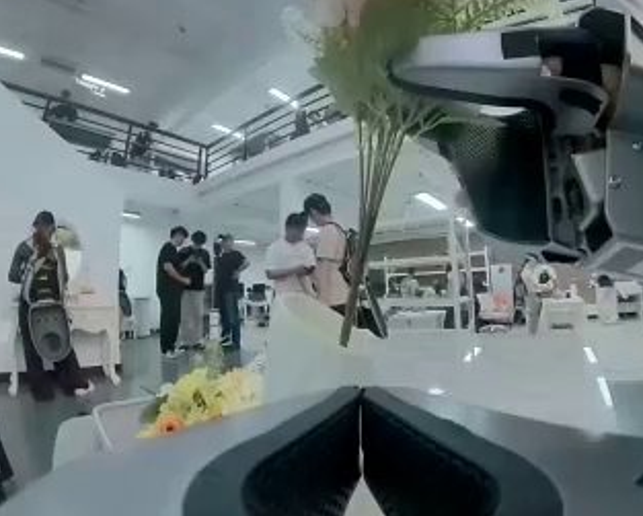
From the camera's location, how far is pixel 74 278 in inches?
100.44

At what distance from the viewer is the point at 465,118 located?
151mm

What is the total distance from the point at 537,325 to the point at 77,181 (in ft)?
19.381

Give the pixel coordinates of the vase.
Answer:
(309, 342)

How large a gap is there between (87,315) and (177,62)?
4.653m

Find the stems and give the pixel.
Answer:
(364,231)

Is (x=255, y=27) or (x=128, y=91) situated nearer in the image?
(x=255, y=27)

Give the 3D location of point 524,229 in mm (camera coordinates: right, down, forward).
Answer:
(111, -15, 148)

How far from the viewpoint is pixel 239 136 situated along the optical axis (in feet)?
16.108

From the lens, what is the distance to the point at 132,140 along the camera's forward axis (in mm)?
4380

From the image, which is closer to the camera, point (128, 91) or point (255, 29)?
point (255, 29)

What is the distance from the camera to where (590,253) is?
0.351 feet

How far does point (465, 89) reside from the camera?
122 mm

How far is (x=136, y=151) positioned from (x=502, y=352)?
5.396 metres

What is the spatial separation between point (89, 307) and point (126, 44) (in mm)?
4665

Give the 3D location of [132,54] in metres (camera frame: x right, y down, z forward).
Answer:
(-3.456, -3.553, 4.518)

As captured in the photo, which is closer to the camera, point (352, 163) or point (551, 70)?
point (551, 70)

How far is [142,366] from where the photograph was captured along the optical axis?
3067 mm

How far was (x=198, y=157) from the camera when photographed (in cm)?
511.6
